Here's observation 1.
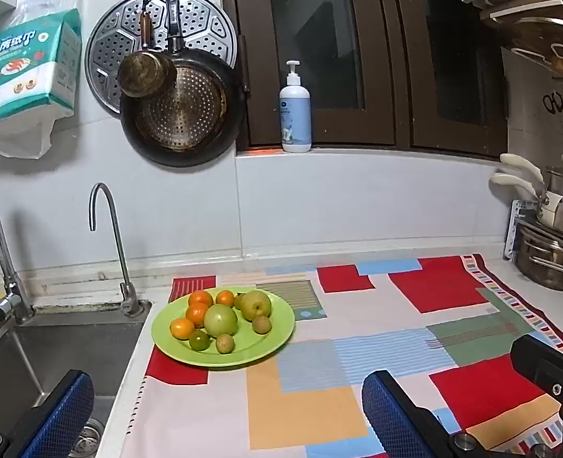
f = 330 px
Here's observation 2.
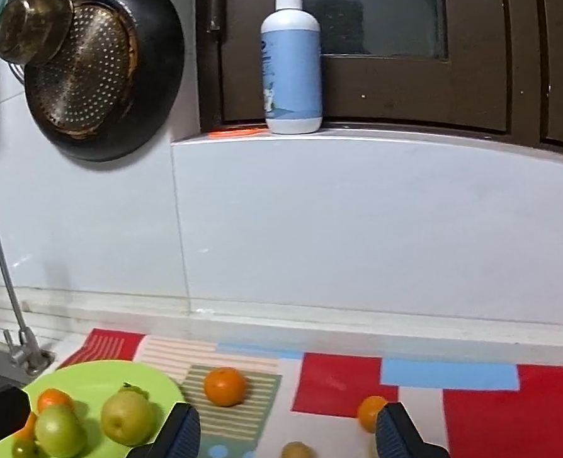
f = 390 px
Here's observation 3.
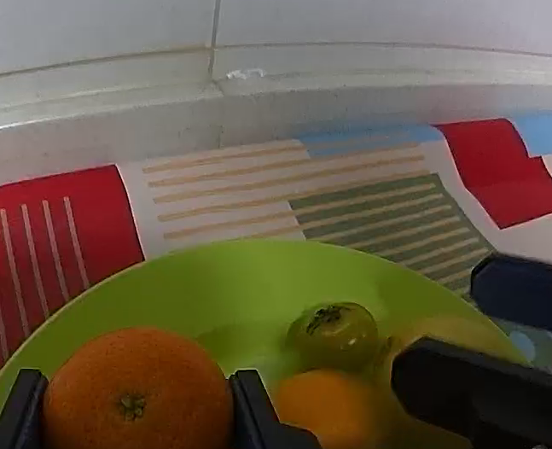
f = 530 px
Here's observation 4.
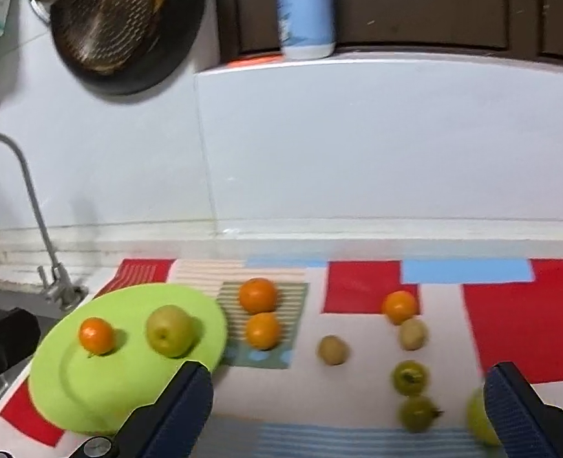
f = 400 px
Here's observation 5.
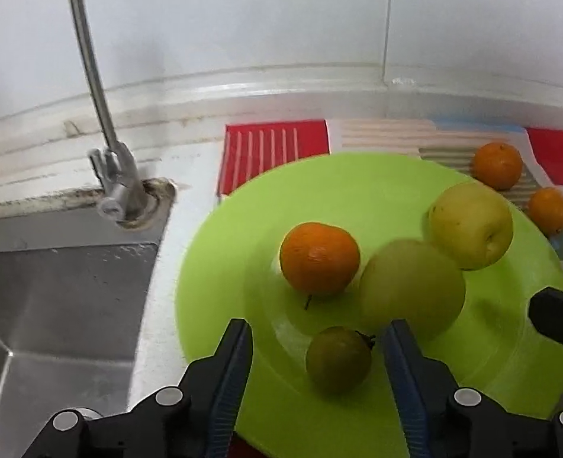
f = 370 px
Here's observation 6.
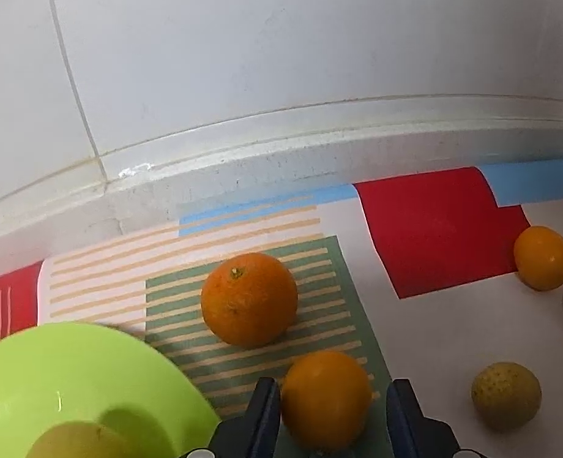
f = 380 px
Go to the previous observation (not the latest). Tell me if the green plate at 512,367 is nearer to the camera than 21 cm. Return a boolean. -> true
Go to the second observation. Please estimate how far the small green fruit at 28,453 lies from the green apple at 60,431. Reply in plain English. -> roughly 4.7 cm
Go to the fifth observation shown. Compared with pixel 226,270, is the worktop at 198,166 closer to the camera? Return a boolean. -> false
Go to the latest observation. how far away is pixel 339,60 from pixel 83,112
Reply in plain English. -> Best guess: 15.0 cm.
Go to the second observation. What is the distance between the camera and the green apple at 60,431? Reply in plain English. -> 25.8 cm.
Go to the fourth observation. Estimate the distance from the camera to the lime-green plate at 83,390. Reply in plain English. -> Depth: 33.0 cm.
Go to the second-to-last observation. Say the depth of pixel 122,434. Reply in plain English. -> That's 7.0 cm.
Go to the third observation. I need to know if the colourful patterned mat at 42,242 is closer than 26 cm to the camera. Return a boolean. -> true
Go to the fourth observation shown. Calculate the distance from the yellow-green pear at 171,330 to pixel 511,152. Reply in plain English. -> Somewhere around 40.4 cm.
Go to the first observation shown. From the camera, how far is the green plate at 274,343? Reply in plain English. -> That's 42.3 cm.
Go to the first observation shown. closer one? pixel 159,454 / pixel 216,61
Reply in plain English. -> Pixel 159,454 is nearer the lens.
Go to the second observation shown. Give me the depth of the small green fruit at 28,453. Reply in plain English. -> About 24.9 cm from the camera.
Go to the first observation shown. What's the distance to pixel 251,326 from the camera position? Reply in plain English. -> Pixel 251,326 sits about 48.8 cm away.
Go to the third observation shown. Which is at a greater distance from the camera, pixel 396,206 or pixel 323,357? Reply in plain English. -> Pixel 396,206, by depth.
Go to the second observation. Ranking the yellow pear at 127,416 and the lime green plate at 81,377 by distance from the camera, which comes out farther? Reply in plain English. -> The lime green plate is more distant.
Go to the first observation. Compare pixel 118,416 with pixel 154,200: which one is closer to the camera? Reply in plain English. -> Pixel 118,416 sits closer.
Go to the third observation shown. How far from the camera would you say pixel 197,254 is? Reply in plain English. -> Depth: 20.0 cm.
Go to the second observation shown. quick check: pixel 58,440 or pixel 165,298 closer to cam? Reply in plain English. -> Pretty sure it's pixel 58,440.
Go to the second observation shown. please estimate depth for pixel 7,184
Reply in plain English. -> 47.8 cm.
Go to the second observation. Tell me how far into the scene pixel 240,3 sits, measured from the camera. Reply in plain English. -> Somewhere near 41.3 cm.
